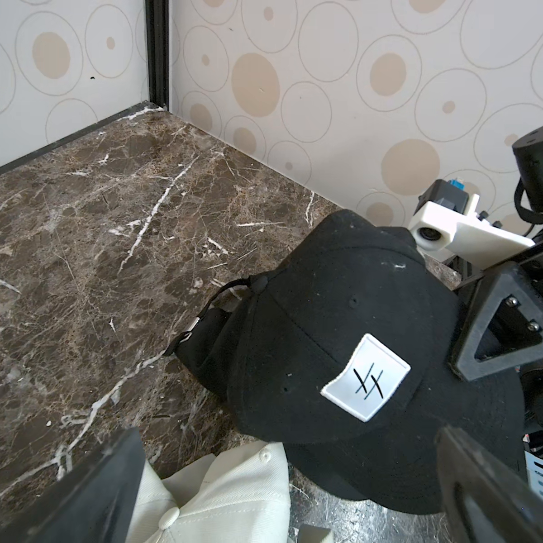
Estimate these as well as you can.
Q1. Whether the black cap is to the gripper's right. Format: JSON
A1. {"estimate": true}

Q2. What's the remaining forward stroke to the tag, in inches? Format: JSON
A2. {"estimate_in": 3.4}

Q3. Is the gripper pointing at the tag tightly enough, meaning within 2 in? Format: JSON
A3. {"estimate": false}

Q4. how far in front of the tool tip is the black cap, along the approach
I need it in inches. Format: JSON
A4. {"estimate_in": 4.3}

